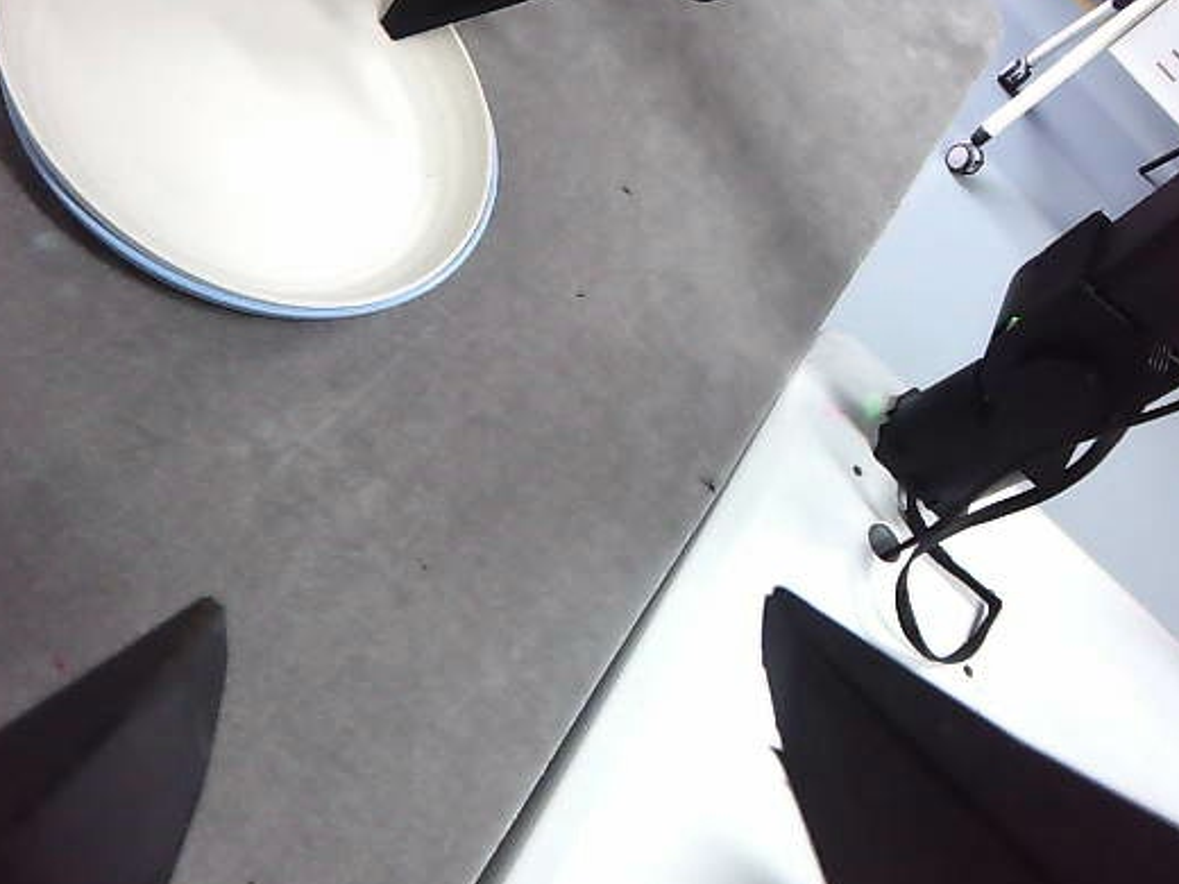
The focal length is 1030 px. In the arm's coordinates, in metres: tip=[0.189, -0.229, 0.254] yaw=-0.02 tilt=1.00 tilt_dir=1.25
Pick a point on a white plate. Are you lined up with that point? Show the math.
White plate: pixel (234, 69)
Where the gripper would land if lowered vertically: (173, 879)
Offset right in the picture ≈ -0.028 m (measured in the arm's xy plane; from this camera angle, the point appears right of the landing spot)
Offset up in the picture ≈ 0.306 m
Picture right, in the arm's axes = (cos(yaw), sin(yaw)) = (cos(-0.02), sin(-0.02)) = (1.000, -0.020)
Picture up, in the arm's axes = (-sin(yaw), cos(yaw)) = (0.020, 1.000)
Move = offset right * picture right + offset up * picture up = -0.028 * (1.000, -0.020) + 0.306 * (0.020, 1.000) = (-0.022, 0.307) m
Goal = tip + move = (0.189, -0.229) + (-0.022, 0.307) = (0.167, 0.078) m
Distance to move = sqrt((-0.022)^2 + 0.307^2) = 0.308 m
Lined up (within 0.02 m)? 0.308 >= 0.02, so no
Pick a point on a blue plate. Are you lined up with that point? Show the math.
Blue plate: pixel (62, 180)
Where the gripper would land if lowered vertically: (173, 879)
Offset right in the picture ≈ -0.078 m
Offset up in the picture ≈ 0.209 m
Picture right, in the arm's axes = (cos(yaw), sin(yaw)) = (cos(-0.02), sin(-0.02)) = (1.000, -0.020)
Picture up, in the arm's axes = (-sin(yaw), cos(yaw)) = (0.020, 1.000)
Move = offset right * picture right + offset up * picture up = -0.078 * (1.000, -0.020) + 0.209 * (0.020, 1.000) = (-0.074, 0.211) m
Goal = tip + move = (0.189, -0.229) + (-0.074, 0.211) = (0.115, -0.018) m
Distance to move = sqrt((-0.074)^2 + 0.211^2) = 0.224 m
Lined up (within 0.02 m)? 0.224 >= 0.02, so no
